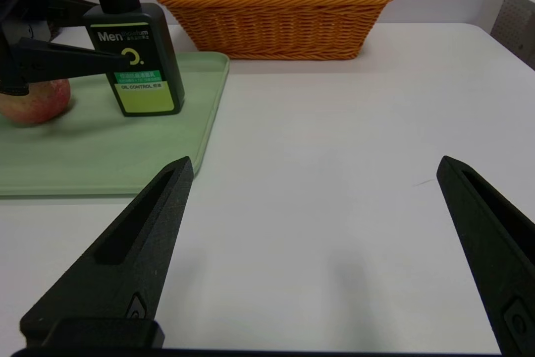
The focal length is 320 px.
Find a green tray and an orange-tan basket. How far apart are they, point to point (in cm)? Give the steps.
Green tray: at (95, 152), depth ≈ 29.8 cm
Orange-tan basket: at (247, 29), depth ≈ 40.6 cm
Gap across the image ≈ 21.0 cm
Depth gap = 40.6 − 29.8 = 10.8 cm
Total distance = √(gap across the image² + depth gap²) = √(21.0² + 10.8²) = 23.6 cm
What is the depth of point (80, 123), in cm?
33.5
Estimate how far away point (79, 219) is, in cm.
24.1
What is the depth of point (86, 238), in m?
0.229
